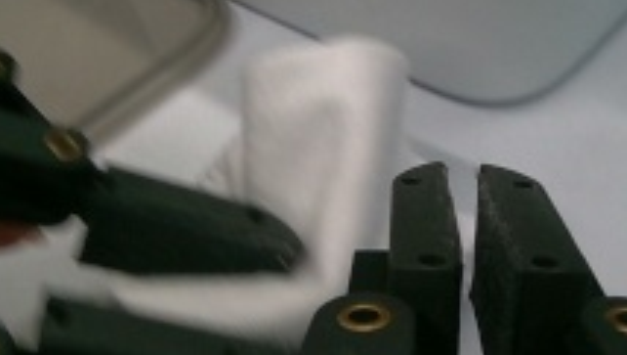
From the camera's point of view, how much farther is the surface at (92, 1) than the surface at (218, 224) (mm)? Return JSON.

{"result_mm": 188}

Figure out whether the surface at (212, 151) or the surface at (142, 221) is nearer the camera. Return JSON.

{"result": "surface at (142, 221)"}

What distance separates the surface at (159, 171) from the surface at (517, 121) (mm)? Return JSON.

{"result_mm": 120}

